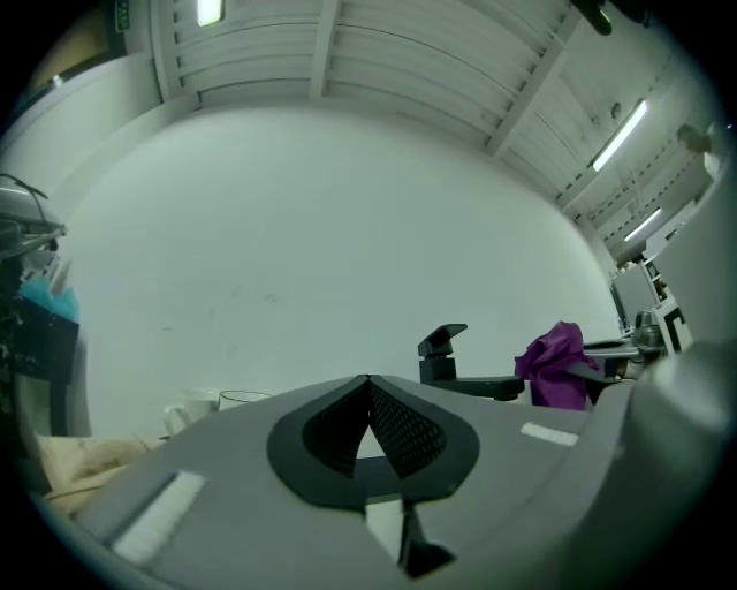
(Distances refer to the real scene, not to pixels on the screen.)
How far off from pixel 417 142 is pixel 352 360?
48.63 inches

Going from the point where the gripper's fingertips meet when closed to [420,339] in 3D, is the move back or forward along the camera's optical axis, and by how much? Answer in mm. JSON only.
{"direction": "forward", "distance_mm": 201}

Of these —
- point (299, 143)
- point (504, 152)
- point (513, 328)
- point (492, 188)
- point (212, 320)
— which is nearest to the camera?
point (212, 320)

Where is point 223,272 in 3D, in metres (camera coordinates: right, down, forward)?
(-0.281, -0.039, 0.280)

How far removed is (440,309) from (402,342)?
11.6 centimetres

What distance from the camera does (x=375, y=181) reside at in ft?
1.690

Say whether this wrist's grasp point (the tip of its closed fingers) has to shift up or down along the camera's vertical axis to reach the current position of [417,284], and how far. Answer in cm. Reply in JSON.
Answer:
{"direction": "up", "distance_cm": 7.2}

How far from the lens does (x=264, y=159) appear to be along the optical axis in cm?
46.6

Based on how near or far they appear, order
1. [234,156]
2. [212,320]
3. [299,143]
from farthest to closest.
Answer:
[299,143], [234,156], [212,320]

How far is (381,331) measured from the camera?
30.2 centimetres

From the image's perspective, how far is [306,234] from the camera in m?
0.360

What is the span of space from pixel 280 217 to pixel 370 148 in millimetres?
588

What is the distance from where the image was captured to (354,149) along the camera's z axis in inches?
23.95

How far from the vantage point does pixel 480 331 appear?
34.8 cm

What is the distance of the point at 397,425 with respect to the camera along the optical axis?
7.0 cm

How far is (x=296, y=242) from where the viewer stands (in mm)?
345

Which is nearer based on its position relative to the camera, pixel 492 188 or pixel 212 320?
pixel 212 320

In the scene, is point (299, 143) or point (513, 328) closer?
point (513, 328)

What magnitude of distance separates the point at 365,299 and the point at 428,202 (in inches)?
16.88

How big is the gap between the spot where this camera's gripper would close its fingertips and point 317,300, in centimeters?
22.0

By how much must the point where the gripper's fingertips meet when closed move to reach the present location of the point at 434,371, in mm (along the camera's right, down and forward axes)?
(83, 56, 110)

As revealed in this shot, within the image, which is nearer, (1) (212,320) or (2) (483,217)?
(1) (212,320)

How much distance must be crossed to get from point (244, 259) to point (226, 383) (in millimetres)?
228

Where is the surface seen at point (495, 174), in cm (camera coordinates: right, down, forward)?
(97.9, -91.2, 101.1)

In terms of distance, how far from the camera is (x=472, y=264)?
1.432 ft

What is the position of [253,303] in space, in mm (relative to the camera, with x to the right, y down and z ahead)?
(-201, 20, 272)

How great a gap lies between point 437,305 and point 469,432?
1.074 feet
